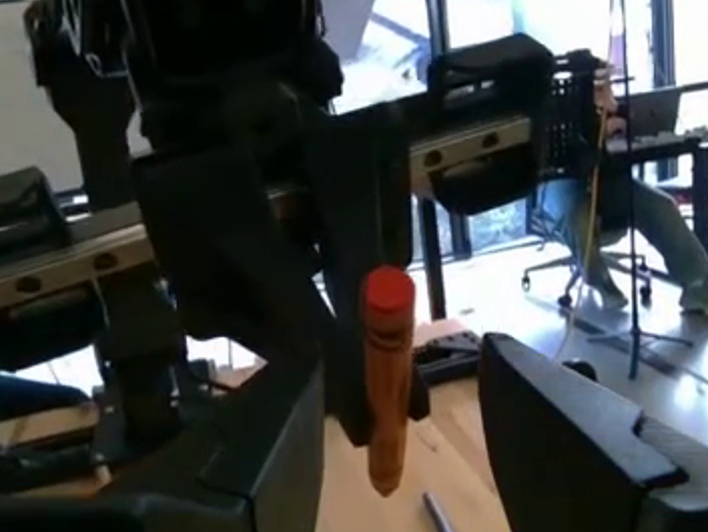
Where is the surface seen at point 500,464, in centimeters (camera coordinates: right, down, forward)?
(2.1, 2.8, 9.4)

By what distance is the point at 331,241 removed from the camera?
16.2 cm

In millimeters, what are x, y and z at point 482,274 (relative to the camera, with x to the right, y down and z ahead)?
(716, 42, 3630)

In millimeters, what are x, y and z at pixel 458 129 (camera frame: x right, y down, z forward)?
(34, -44, 208)

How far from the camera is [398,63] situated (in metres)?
3.548

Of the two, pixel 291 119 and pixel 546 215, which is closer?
pixel 291 119

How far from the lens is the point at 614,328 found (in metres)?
2.867

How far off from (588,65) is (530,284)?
1467mm

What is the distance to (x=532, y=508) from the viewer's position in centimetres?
8.4

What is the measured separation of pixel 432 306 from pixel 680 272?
1.175 metres

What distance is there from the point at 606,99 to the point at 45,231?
2.484m

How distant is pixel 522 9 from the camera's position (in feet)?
12.023

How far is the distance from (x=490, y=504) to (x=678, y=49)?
4.361 m

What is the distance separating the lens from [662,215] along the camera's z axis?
9.688ft

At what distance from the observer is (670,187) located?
10.950 ft

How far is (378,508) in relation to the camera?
0.538 m

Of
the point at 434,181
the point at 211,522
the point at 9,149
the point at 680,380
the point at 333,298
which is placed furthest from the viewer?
the point at 9,149

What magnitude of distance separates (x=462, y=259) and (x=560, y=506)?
3.679 meters

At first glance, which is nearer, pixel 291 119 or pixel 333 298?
pixel 333 298

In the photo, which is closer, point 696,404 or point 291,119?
point 291,119

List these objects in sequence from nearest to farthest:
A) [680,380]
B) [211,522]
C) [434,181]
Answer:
[211,522]
[434,181]
[680,380]

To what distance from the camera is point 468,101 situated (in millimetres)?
212

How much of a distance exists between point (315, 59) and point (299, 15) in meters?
0.017
